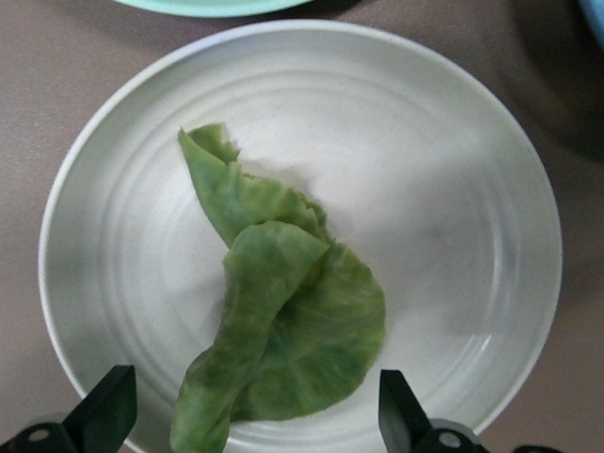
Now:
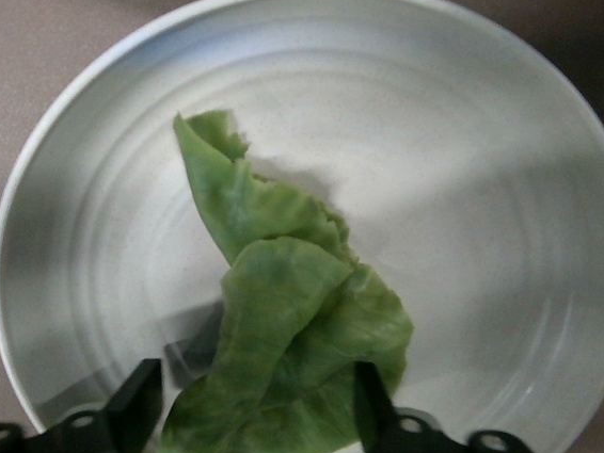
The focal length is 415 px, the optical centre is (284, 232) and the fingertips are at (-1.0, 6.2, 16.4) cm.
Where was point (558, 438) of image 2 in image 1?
[512, 380]
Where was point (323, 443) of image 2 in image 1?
[318, 401]
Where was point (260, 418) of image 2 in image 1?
[261, 378]
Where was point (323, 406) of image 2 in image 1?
[315, 368]
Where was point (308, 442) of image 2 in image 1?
[305, 401]
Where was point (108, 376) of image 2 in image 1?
[133, 351]
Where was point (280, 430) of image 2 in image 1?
[279, 390]
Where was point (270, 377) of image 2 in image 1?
[266, 338]
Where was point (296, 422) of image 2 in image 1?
[292, 383]
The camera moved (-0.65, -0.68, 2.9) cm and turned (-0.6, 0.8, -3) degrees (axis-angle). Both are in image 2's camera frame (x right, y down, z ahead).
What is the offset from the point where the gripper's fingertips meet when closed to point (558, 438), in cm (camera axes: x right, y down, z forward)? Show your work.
Same point in image 1: (512, 380)
Lens distortion: small
Without the rotation = (512, 380) rotated by (0.6, -0.8, 3) degrees = (496, 385)
Shift in x = 496 - 558 = -62 px
Pixels from centre = 496 - 284 = 212 px
Depth = (focal length * move right - pixels from centre * move ahead) / shift = (415 * (-0.65) - 212 * 2.9) / (-62) = (-269.75 - 614.8) / (-62) = -884.55 / (-62) = 14.3 cm
Right of the camera: about 9.6 cm
Down from the camera: about 7.2 cm
Offset = (right, down, depth) - fingertips = (9.6, 7.2, 14.3) - (-1.0, 6.2, 16.4) = (10.6, 1.0, -2.1) cm
Between the fingers? no
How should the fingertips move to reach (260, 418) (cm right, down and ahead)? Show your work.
Same point in image 1: (261, 378)
Lens distortion: small
Without the rotation = (261, 378) rotated by (0.6, -0.8, 3) degrees = (248, 372)
Shift in y = 372 - 418 = -46 px
Pixels from centre = 372 - 232 = 140 px
Depth = (focal length * move down - pixels from centre * move ahead) / shift = (415 * (-0.68) - 140 * 2.9) / (-46) = (-282.2 - 406) / (-46) = -688.2 / (-46) = 15.0 cm
Right of the camera = (x - centre x) * depth / focal length = (260 - 284) * 15.0 / 415 = -0.9 cm
Down from the camera = (y - centre y) * depth / focal length = (418 - 232) * 15.0 / 415 = 6.7 cm
Offset = (right, down, depth) - fingertips = (-0.9, 6.7, 15.0) - (-1.0, 6.2, 16.4) = (0.1, 0.5, -1.4) cm
Between the fingers? yes
